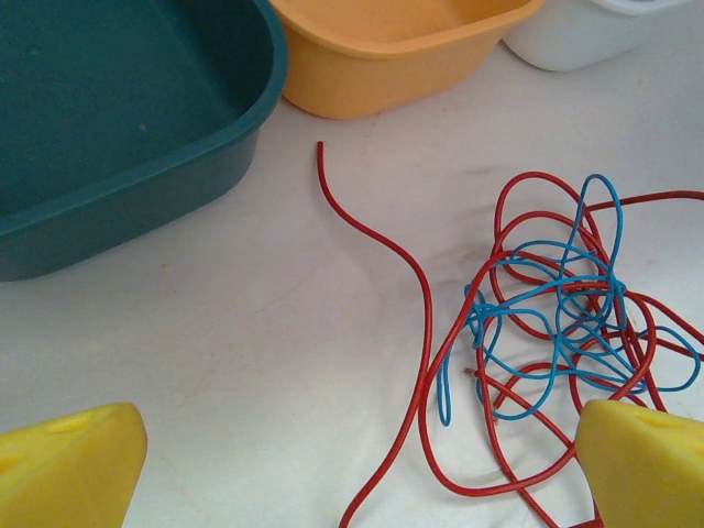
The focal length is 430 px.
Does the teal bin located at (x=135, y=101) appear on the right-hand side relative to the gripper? no
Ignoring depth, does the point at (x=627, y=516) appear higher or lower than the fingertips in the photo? The point at (x=627, y=516) is lower in the photo.
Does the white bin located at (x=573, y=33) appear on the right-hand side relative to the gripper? yes
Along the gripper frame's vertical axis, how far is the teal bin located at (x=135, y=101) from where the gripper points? The up/down move of the end effector in its own frame that lines it up with the teal bin located at (x=135, y=101) is 0.052 m up.
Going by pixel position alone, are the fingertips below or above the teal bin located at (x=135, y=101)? The fingertips appear below the teal bin located at (x=135, y=101) in the image.
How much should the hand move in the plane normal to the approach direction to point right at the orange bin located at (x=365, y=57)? To center the orange bin located at (x=365, y=57) on the tool axis, the gripper moves 0.003 m to the right and 0.071 m up.
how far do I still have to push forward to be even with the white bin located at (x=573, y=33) The white bin located at (x=573, y=33) is 0.222 m ahead.
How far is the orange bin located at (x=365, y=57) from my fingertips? Something like 0.147 m.
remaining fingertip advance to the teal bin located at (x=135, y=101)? 0.153 m ahead.
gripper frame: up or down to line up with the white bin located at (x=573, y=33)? For pointing at the white bin located at (x=573, y=33), the required vertical shift in the gripper's frame is up.
